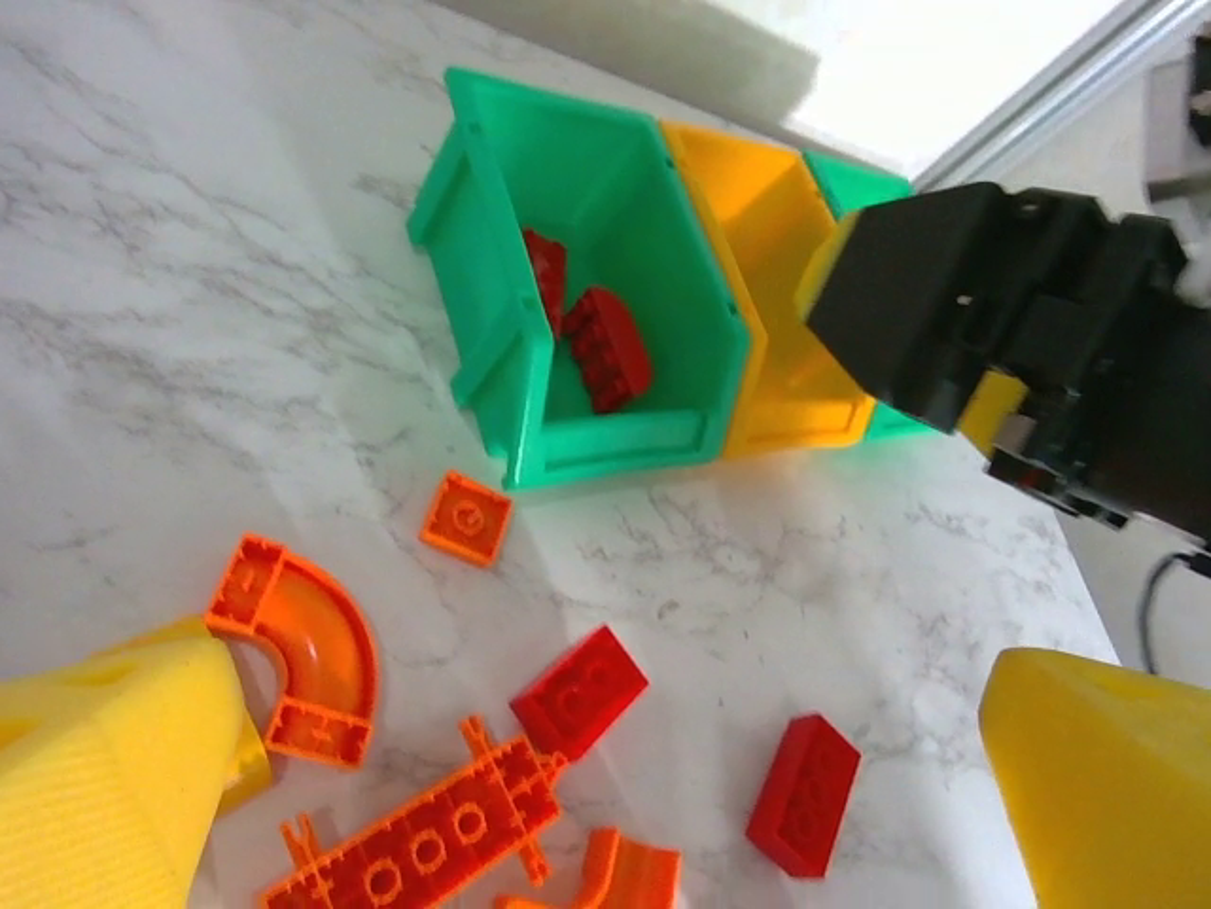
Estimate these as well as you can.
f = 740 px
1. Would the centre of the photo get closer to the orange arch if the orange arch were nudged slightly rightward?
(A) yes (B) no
A
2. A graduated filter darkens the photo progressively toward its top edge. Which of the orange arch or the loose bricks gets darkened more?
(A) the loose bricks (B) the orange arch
B
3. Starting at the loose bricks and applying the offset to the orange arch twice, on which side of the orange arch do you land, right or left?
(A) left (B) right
A
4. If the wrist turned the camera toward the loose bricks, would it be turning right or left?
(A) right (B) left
A
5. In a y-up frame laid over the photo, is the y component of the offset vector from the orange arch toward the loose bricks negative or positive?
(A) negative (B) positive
A
